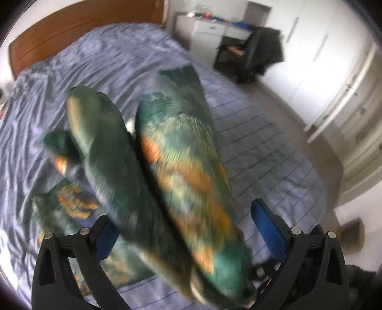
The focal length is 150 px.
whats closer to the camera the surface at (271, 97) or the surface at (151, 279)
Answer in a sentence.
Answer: Comparing the surface at (271, 97) and the surface at (151, 279), the smaller distance from the camera belongs to the surface at (151, 279).
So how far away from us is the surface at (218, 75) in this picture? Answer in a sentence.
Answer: The range from the camera to the surface at (218, 75) is 28.5 inches.
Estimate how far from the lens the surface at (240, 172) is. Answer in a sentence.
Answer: The z-distance from the camera to the surface at (240, 172) is 16.2 inches.
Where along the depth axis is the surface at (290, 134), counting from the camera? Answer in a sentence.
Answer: The estimated depth of the surface at (290, 134) from the camera is 58.0 inches.
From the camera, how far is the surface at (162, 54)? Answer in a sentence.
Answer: From the look of it, the surface at (162, 54) is 31.5 inches from the camera.
